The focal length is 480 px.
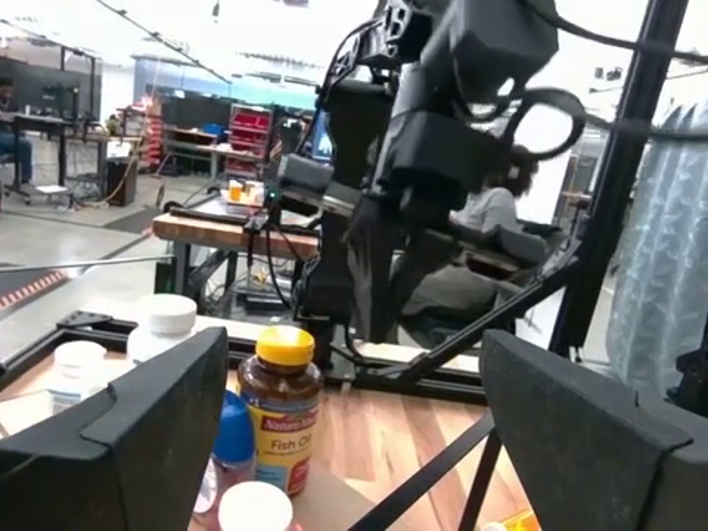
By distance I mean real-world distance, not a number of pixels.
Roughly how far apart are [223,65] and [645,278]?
13.957 feet

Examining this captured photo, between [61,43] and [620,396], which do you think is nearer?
[620,396]

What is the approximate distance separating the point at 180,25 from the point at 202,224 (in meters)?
4.063

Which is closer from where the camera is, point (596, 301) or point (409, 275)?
point (409, 275)

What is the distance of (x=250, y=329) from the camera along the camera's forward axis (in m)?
0.821

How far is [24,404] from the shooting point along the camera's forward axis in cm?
51.1

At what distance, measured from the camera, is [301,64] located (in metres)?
4.958

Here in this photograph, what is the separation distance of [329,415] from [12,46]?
5901 millimetres

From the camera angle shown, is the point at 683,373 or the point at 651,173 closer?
the point at 683,373

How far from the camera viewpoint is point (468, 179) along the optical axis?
0.312 m

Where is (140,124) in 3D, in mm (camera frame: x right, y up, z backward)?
(-2314, 1528, -5015)

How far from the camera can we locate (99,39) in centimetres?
475.6

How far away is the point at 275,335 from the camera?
15.06 inches

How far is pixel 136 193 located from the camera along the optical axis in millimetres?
5246

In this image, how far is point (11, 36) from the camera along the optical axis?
463.4 cm

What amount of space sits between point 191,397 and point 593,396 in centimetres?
6.5

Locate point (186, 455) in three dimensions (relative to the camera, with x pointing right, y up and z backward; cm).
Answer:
(-2.8, -3.2, -7.9)
